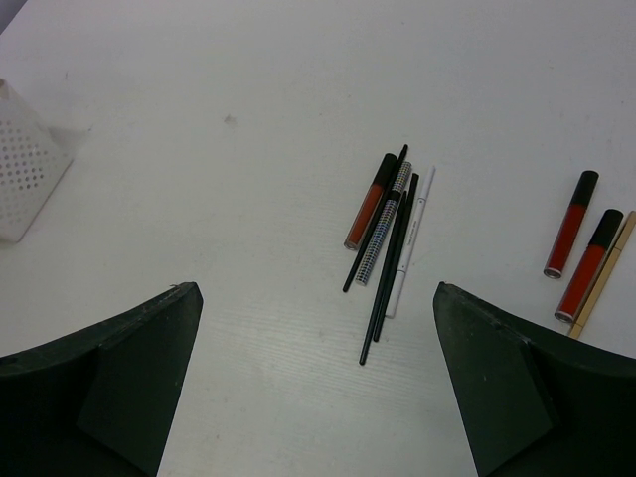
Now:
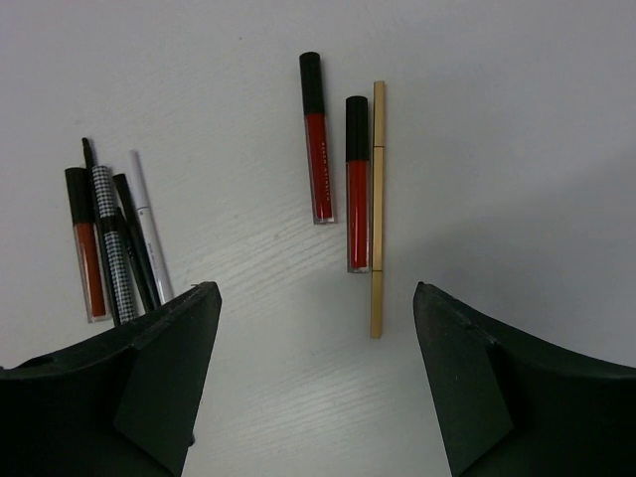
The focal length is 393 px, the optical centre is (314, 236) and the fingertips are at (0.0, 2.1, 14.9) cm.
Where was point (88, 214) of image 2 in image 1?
[385, 183]
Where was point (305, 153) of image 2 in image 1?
[560, 225]
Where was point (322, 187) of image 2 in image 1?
[564, 250]
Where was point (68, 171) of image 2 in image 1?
[387, 154]
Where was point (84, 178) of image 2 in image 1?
[394, 164]
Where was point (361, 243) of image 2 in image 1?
[575, 300]
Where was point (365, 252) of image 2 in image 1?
[576, 307]
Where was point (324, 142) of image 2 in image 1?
[579, 225]
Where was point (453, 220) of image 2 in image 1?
out of view
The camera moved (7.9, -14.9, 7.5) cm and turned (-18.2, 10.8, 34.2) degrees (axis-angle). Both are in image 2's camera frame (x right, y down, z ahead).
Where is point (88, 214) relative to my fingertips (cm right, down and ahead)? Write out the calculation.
Same point in image 1: (385, 183)
Lens distortion: small
Without the rotation = (385, 183) rotated by (18.2, -10.8, -34.2) degrees = (232, 41)
Parallax in y = 41 - 214 = -173 px
Pixels from centre = 41 - 236 = -195 px
Depth = (focal length * move down - pixels from centre * move ahead) / parallax = (393 * (-14.9) - (-195) * 7.5) / (-173) = (-5855.7 - (-1462.5)) / (-173) = -4393.2 / (-173) = 25.4 cm
Right of the camera ≈ -14.8 cm
Down from the camera ≈ -1.5 cm
Offset = (right, down, depth) - fingertips = (-14.8, -1.5, 25.4) - (0.0, 2.1, 14.9) = (-14.8, -3.6, 10.5) cm
Between the fingers? no
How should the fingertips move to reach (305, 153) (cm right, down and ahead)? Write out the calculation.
Same point in image 1: (560, 225)
Lens distortion: small
Without the rotation = (560, 225) rotated by (18.2, -10.8, -34.2) degrees = (406, -14)
Parallax in y = -14 - 153 = -167 px
Pixels from centre = -14 - 236 = -250 px
Depth = (focal length * move down - pixels from centre * move ahead) / parallax = (393 * (-14.9) - (-250) * 7.5) / (-167) = (-5855.7 - (-1875)) / (-167) = -3980.7 / (-167) = 23.8 cm
Right of the camera = (x - centre x) * depth / focal length = (305 - 314) * 23.8 / 393 = -0.5 cm
Down from the camera = (y - centre y) * depth / focal length = (153 - 236) * 23.8 / 393 = -5.0 cm
Offset = (right, down, depth) - fingertips = (-0.5, -5.0, 23.8) - (0.0, 2.1, 14.9) = (-0.5, -7.1, 8.9) cm
Between the fingers? no
